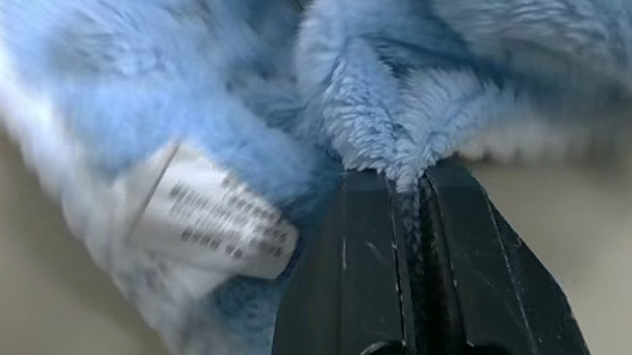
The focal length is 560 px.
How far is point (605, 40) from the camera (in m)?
0.078
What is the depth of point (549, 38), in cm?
8.2
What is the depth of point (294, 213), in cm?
9.3
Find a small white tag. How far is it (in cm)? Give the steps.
Pixel: (201, 220)
Edge pixels: (151, 191), (293, 249)
Span in the image = √((293 − 151)² + (249 − 191)²) = 153 px
Real span ≈ 2.5 cm
Depth = focal length × real span ÷ span in the image = 560 × 2.5 ÷ 153 = 9.2 cm
